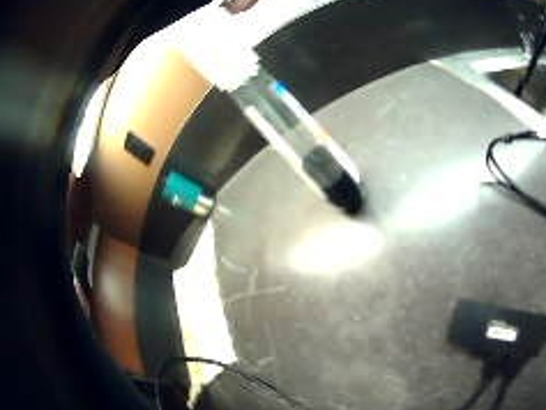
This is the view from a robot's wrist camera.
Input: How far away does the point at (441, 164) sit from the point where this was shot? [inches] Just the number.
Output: 5.1
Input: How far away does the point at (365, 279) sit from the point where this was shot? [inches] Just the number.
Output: 5.8
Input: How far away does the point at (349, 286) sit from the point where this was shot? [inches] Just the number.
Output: 6.2
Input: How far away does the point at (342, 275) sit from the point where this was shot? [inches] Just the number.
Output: 6.7
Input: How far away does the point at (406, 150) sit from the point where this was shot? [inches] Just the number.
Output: 6.8
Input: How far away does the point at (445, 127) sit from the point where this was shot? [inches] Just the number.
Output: 5.5
